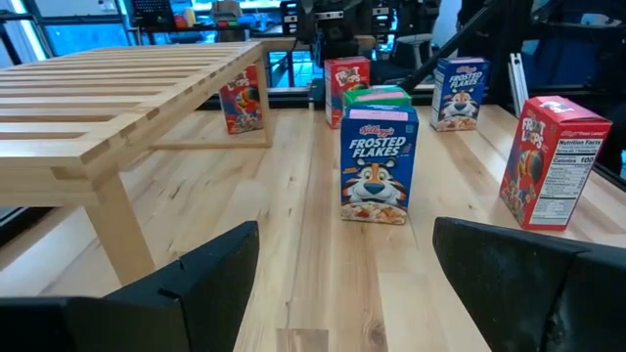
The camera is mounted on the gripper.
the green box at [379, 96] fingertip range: 29.1 cm.
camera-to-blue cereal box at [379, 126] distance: 31.4 cm.
